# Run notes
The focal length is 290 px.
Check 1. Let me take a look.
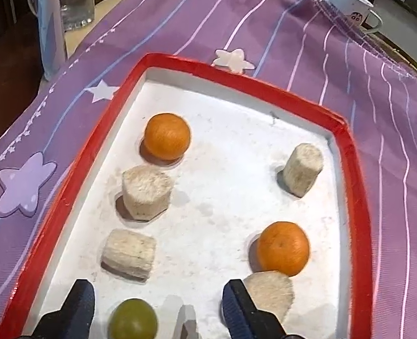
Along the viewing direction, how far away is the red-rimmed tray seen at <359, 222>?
roughly 21cm
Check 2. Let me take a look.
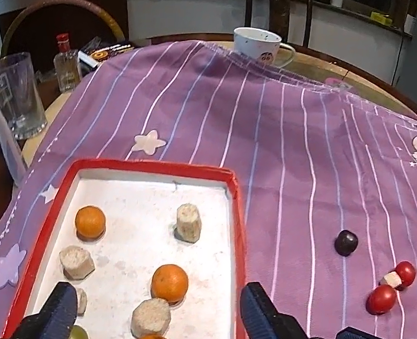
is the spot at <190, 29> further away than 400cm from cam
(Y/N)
N
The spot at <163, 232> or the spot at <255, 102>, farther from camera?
the spot at <255, 102>
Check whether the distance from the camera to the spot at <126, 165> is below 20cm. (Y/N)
N
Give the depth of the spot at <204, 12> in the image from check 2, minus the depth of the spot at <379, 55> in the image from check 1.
99cm
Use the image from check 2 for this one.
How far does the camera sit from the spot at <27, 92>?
roughly 44cm
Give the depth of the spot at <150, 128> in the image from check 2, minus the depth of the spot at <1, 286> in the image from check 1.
29cm
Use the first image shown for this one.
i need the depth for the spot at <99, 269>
roughly 16cm
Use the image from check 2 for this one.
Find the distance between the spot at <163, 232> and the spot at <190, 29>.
roughly 153cm
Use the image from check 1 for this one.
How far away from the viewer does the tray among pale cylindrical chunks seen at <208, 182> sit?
roughly 21cm
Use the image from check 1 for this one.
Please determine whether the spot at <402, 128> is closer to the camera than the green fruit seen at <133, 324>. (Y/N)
N
